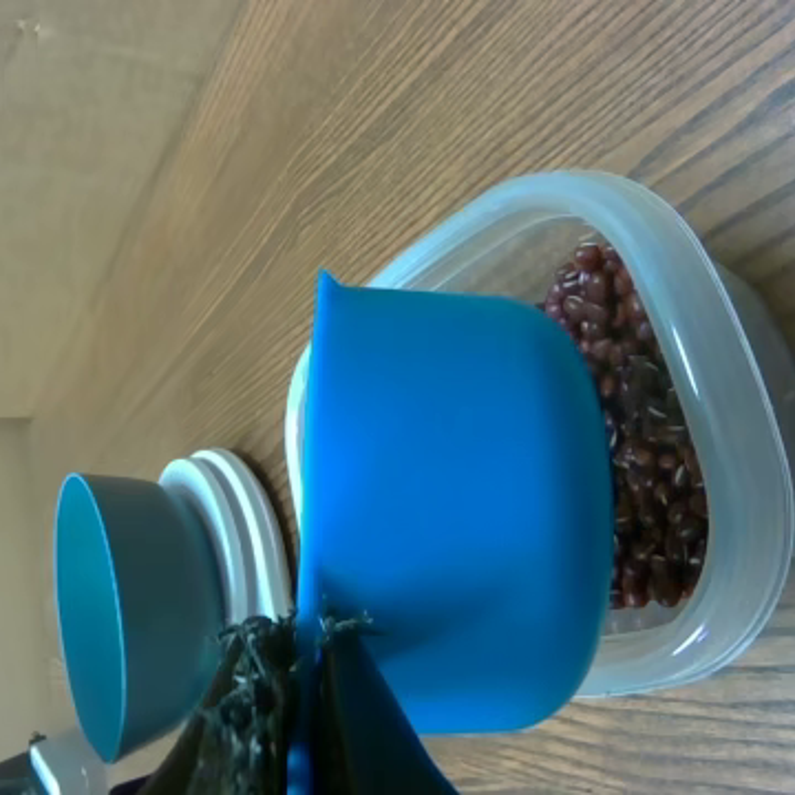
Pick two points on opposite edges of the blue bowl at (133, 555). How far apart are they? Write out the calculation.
Actual size ≈ 13.9 cm
Edges: (128, 479), (152, 738)
Size in the image = √((152 - 128)² + (738 - 479)²) = 260 px
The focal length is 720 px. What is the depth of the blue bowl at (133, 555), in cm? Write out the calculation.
Distance from the camera = focal length × actual size / size in the image = 720 × 13.9 / 260 = 38.5 cm
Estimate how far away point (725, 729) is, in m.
0.20
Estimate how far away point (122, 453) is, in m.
0.70
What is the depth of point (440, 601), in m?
0.10
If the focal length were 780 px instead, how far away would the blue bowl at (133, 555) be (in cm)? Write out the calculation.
Distance from the camera = focal length × actual size / size in the image = 780 × 13.9 / 260 = 41.7 cm
